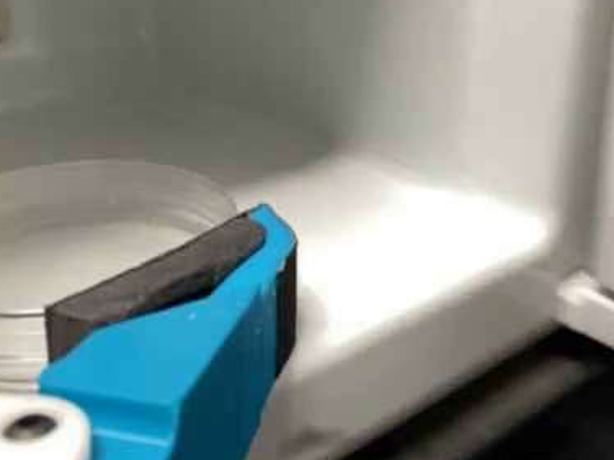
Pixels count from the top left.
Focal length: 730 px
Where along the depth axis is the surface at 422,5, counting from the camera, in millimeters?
I'd estimate 235 millimeters.
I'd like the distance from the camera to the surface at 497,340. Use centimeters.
Roughly 22.6 centimeters.
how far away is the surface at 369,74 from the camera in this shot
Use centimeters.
About 26.7 centimeters.
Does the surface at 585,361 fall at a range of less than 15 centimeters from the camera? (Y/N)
N
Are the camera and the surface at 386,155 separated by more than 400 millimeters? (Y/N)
N
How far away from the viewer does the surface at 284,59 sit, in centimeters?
I'd estimate 31.3 centimeters.
